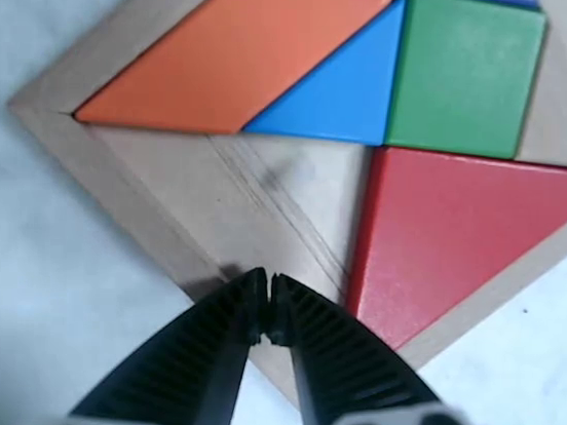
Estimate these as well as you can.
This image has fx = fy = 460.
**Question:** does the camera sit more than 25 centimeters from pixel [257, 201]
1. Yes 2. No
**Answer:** 2

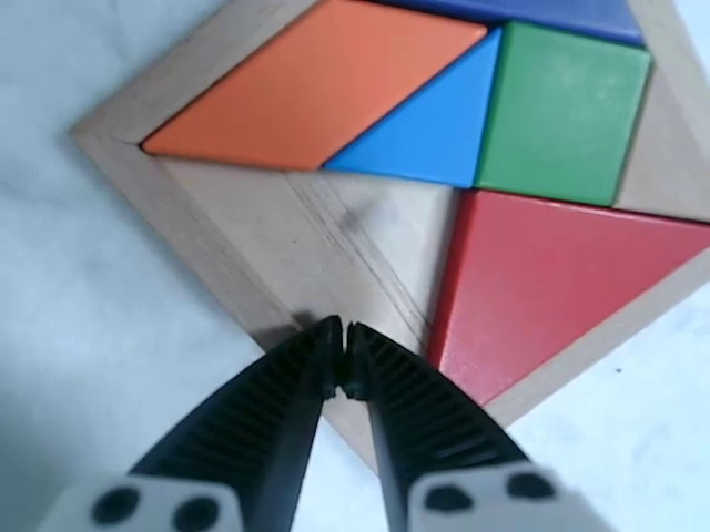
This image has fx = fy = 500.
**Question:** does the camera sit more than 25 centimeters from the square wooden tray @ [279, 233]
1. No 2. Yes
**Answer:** 1

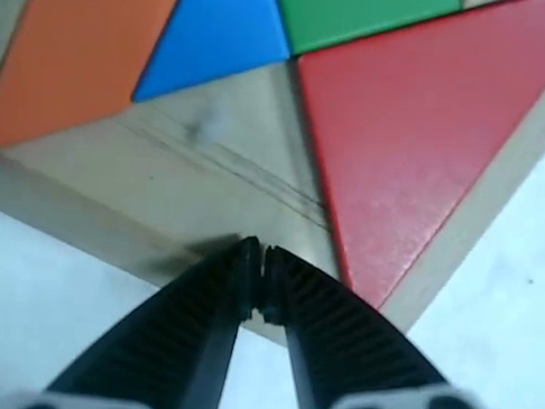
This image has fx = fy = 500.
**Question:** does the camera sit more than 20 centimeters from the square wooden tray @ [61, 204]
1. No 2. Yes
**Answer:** 1

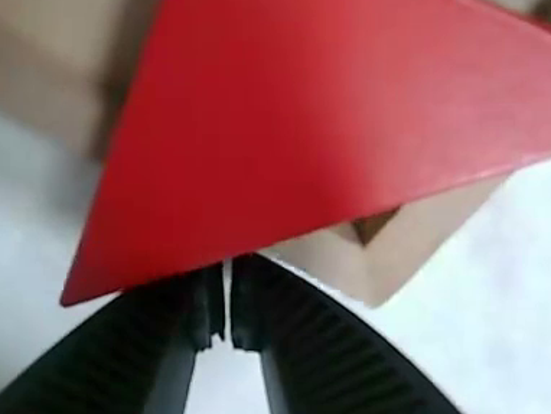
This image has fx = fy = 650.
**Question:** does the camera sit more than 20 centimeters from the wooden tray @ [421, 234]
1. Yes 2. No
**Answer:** 2

